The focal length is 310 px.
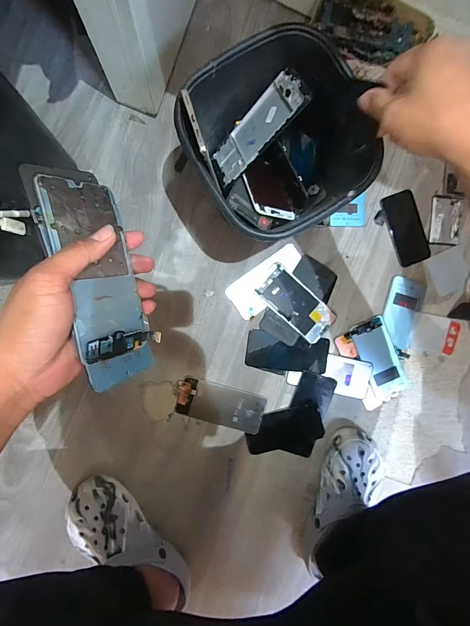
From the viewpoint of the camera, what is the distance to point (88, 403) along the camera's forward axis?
1.756 ft

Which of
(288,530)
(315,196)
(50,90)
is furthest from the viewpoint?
(288,530)

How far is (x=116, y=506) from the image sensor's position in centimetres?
50.8

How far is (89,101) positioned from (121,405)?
0.534 metres

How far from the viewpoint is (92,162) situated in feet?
1.749

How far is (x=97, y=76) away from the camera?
531 millimetres

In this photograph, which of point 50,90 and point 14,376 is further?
point 50,90

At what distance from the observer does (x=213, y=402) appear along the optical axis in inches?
21.90

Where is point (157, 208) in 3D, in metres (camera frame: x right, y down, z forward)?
(-0.138, -0.188, 0.549)

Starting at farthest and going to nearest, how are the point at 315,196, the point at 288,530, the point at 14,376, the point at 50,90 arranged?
the point at 288,530
the point at 50,90
the point at 315,196
the point at 14,376

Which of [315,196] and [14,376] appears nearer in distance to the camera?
[14,376]

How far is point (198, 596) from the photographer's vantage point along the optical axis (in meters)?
0.557

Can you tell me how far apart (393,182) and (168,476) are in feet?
2.290

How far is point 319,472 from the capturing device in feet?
1.911

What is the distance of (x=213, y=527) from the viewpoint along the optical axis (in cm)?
56.9

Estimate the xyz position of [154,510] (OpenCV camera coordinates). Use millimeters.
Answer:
(-145, 358, 555)

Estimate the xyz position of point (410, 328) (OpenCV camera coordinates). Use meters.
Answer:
(0.341, 0.030, 0.597)

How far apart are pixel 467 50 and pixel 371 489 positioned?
2.019ft

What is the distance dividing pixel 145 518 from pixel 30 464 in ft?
0.717

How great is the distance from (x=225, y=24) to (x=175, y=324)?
1.794 ft

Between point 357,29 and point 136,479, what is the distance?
2.776ft

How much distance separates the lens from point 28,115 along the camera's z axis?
0.391m
